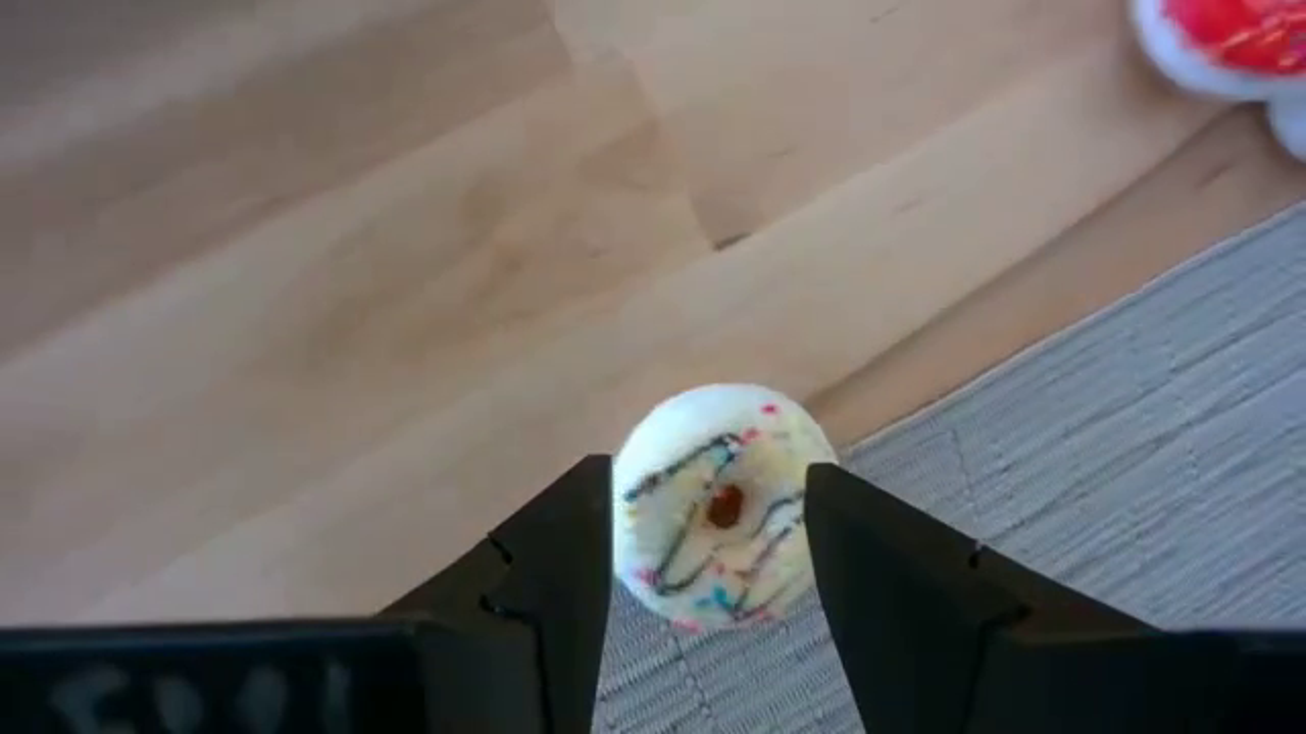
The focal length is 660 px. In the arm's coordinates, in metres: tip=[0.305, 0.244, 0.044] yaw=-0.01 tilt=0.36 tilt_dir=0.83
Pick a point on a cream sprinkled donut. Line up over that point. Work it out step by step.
Cream sprinkled donut: pixel (719, 506)
Going straight down, the gripper lands at: (697, 472)
Offset right in the image ~ 0.004 m
Offset up in the image ~ -0.007 m
Image right, in the arm's axes = (cos(yaw), sin(yaw)) = (cos(-0.01), sin(-0.01)) = (1.000, -0.010)
Image up, in the arm's axes = (-sin(yaw), cos(yaw)) = (0.010, 1.000)
Move = offset right * image right + offset up * image up = 0.004 * (1.000, -0.010) + (-0.007) * (0.010, 1.000) = (0.004, -0.007) m
New position = tip + move = (0.305, 0.244) + (0.004, -0.007) = (0.309, 0.237) m
Length of the move = sqrt(0.004**2 + (-0.007)**2) = 0.008 m
Lined up before the move (within 0.02 m)? 0.008 < 0.02, so yes
